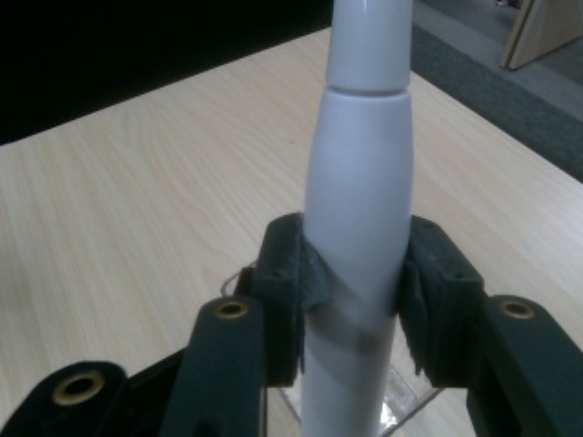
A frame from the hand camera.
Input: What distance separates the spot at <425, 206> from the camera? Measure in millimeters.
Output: 375 millimeters.
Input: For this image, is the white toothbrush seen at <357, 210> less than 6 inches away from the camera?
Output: Yep.
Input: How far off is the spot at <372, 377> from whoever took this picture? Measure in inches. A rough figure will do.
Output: 4 inches.
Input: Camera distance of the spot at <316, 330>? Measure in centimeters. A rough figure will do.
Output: 9 centimeters.
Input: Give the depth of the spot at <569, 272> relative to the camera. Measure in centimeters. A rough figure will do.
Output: 32 centimeters.
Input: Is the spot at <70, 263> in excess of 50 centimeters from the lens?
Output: Nope.
